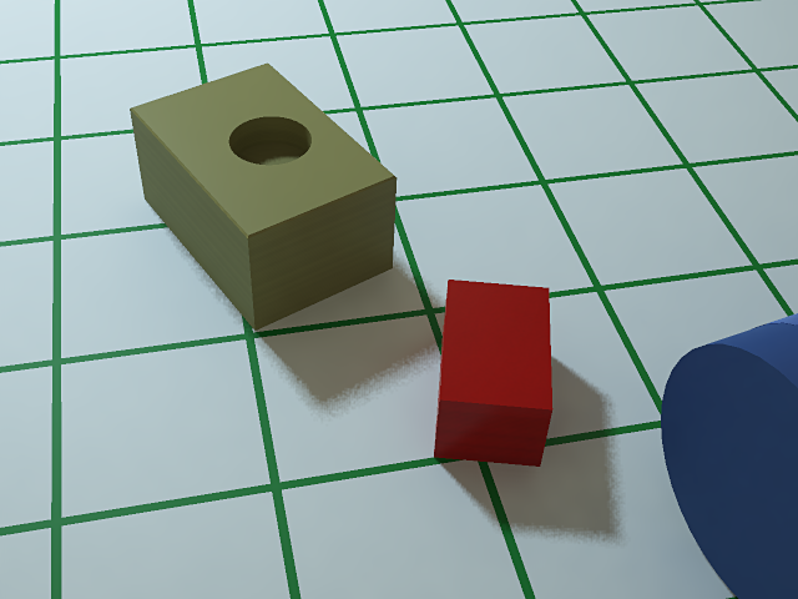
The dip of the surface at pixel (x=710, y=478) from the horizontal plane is 90 deg.
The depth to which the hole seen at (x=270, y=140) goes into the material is 9 millimeters.
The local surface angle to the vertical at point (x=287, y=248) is 0 deg.
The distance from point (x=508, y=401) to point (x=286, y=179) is 84 millimeters.
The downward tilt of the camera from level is 44 deg.
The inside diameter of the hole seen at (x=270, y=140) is 22 millimeters.
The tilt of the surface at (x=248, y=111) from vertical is 90 deg.
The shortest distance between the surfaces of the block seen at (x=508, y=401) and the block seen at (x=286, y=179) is 29 millimeters.
